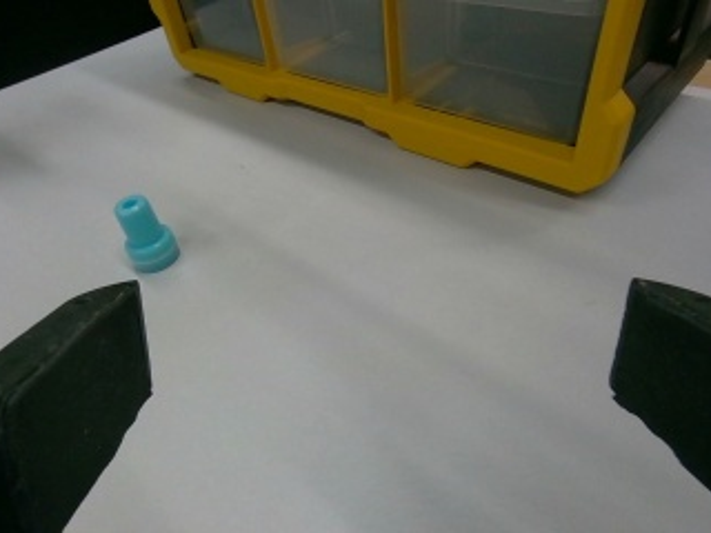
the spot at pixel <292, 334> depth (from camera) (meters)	0.21
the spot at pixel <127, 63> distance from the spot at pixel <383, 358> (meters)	0.48
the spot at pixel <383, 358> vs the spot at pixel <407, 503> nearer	spot at pixel <407, 503>
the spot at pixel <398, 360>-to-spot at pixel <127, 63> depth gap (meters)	0.31
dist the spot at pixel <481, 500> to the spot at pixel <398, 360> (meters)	0.06
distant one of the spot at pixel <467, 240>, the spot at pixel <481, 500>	spot at pixel <467, 240>
